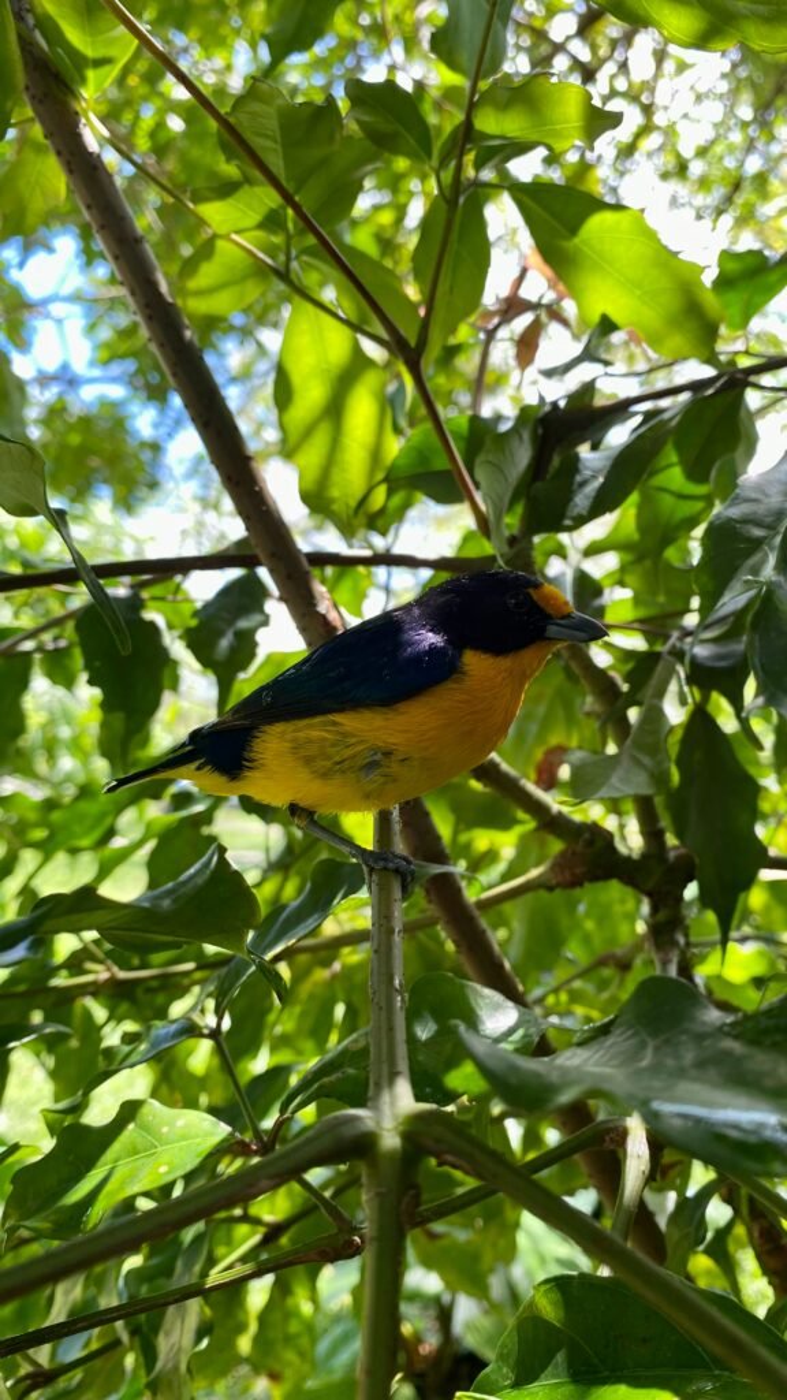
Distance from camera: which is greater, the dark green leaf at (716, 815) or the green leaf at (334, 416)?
The green leaf.

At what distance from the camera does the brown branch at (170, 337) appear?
15.8 in.

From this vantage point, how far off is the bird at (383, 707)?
15.8 in.

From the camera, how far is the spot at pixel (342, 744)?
15.8 in.

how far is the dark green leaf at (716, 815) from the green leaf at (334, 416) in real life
5.5 in.

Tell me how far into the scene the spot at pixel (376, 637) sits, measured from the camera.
16.0 in.

